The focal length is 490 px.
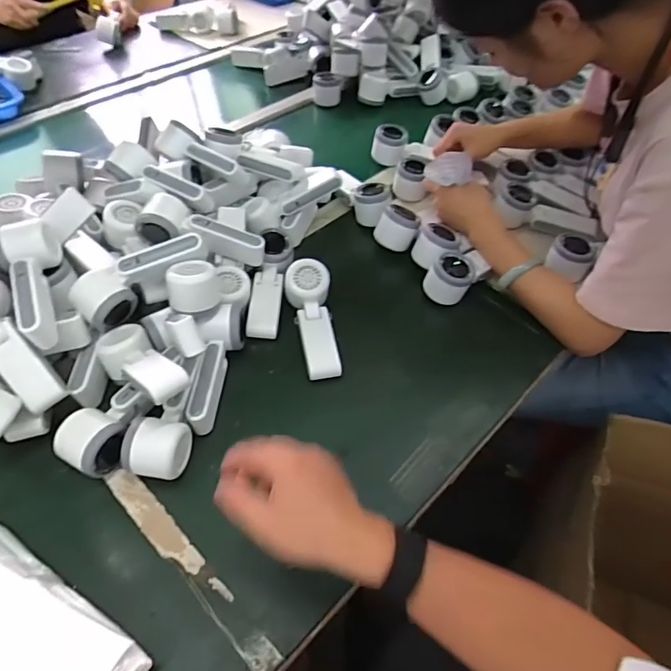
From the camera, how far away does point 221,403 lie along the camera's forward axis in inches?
23.42

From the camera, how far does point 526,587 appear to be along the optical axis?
37.1 cm

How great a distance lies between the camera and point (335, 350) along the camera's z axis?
615mm

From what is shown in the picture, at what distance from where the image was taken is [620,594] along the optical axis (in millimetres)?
1144

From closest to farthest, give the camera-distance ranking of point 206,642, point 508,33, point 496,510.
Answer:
point 206,642 → point 508,33 → point 496,510

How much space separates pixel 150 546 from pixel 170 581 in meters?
0.041

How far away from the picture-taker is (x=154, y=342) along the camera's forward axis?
58.5 centimetres

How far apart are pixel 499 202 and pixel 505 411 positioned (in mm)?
379

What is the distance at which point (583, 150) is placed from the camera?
32.14 inches

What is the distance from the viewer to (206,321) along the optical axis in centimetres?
59.7

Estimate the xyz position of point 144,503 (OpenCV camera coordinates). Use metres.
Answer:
(-0.196, 0.172, 0.508)

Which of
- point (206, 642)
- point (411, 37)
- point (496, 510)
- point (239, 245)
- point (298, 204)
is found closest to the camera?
point (206, 642)

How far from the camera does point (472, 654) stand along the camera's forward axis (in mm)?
371

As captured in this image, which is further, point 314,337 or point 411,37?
point 411,37

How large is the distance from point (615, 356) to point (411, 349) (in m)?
0.370

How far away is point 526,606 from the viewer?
368mm

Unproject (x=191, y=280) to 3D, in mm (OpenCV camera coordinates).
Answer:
(-167, -63, 572)

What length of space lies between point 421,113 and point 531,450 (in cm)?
85.9

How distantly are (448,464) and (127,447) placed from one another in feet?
1.103

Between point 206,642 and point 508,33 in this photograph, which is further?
point 508,33

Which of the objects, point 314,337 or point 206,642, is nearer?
point 206,642

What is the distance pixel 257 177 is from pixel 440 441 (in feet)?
1.644

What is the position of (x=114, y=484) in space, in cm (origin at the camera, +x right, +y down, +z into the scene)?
(-23.3, 15.7, 52.1)
